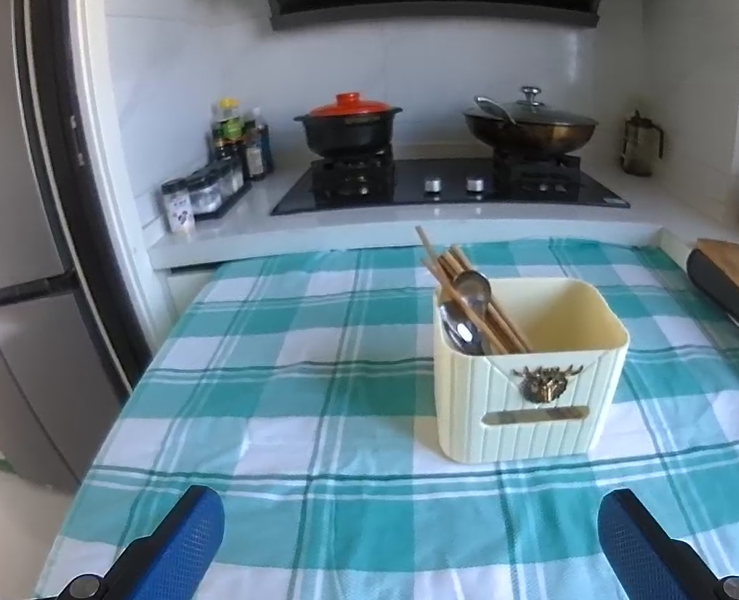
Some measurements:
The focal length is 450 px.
### For this image, determine the depth of the spot at (691,452). Report lengths in centimetres. Digits only.
35.0

### Give me the depth of the spot at (65,503). Report lengths in centimetres. Digits only.
120.0

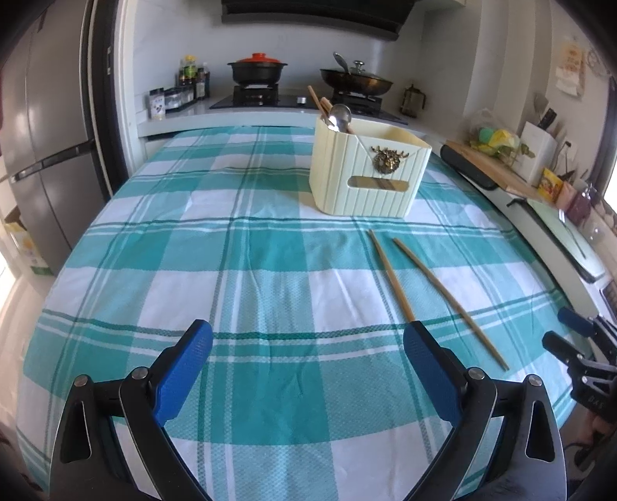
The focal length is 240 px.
### For this image, determine the depth of the spot at (419,327). Report lengths in centimetres. Digits only.
9.9

### Give me the depth of the spot at (265,331). Report lengths in centimetres. Digits only.
20.4

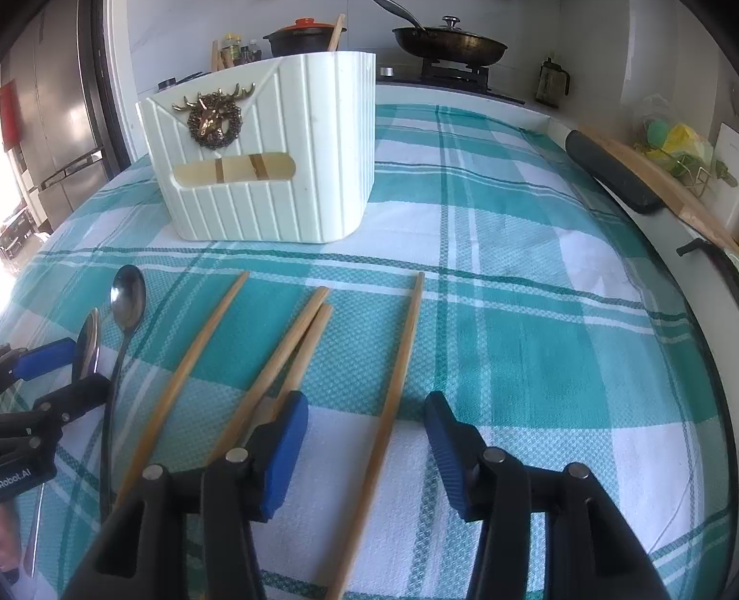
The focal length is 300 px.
### For this image, determine the depth of the spot at (295,521). Report lengths in centimetres. Digits only.
8.6

### Give me the depth of the spot at (403,302). Report lengths in centimetres. Digits only.
16.1

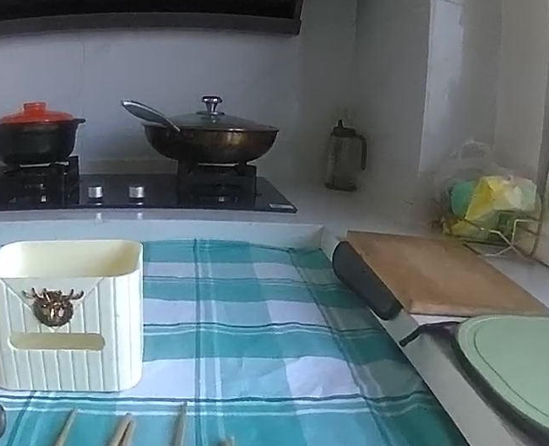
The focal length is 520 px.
### For this image, determine the depth of the spot at (496,194). Report lengths in centimetres. Digits only.
89.7

### Give me the depth of the spot at (273,379). Report lengths in centimetres. Digits only.
53.9

